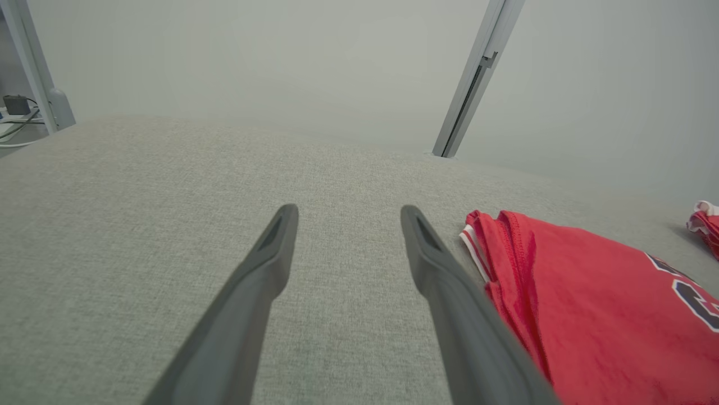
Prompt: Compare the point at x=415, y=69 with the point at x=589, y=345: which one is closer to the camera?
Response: The point at x=589, y=345.

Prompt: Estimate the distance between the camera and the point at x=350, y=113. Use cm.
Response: ~68.7 centimeters.

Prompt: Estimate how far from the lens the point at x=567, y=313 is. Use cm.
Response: ~16.9 centimeters.

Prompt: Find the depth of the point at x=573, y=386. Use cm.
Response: ~13.6 centimeters.

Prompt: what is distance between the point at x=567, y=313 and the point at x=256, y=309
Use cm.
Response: ~19.3 centimeters.

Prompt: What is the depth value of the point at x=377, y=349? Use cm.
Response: ~15.9 centimeters.

